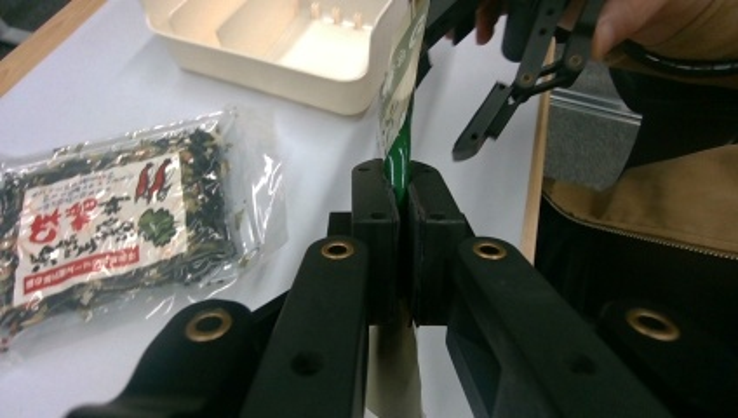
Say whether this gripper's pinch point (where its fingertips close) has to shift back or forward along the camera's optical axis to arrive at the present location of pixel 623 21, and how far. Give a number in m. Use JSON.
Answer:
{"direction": "forward", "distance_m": 0.070}

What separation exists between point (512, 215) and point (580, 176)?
37.81 inches

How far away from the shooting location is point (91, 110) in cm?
36.0

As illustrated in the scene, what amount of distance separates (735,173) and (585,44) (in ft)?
0.63

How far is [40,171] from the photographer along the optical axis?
31.0 centimetres

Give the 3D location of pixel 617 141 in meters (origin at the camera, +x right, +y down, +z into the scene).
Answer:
(0.776, -0.211, 1.172)

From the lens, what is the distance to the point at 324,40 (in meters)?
0.40

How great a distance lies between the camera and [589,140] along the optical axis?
117.8 centimetres

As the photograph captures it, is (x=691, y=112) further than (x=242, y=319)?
Yes

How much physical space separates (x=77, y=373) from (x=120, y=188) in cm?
13.5

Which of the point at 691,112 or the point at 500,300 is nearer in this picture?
the point at 500,300

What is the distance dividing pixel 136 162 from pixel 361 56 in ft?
0.77

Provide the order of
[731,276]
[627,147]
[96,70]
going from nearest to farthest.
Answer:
[731,276], [96,70], [627,147]

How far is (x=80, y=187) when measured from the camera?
0.30 m

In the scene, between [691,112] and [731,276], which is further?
[691,112]

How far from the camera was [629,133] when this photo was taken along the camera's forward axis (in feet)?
3.90

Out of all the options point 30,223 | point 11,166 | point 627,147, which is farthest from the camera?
point 627,147

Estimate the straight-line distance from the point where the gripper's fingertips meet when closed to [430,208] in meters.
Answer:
0.02

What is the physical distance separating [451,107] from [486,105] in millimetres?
191

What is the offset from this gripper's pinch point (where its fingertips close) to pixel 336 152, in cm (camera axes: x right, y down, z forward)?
(-3.3, -4.6, 22.6)

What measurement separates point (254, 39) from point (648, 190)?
381 millimetres

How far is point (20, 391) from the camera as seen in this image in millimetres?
240

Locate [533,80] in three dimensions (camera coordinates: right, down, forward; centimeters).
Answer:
(7.7, -6.0, 17.5)

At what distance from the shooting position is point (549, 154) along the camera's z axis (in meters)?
1.16

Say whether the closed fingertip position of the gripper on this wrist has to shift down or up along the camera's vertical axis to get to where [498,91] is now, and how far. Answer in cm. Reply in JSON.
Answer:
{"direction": "up", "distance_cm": 5.0}

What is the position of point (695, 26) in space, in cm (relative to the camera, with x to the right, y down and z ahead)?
(20.0, -11.1, 23.0)

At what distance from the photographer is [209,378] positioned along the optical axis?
5.1 cm
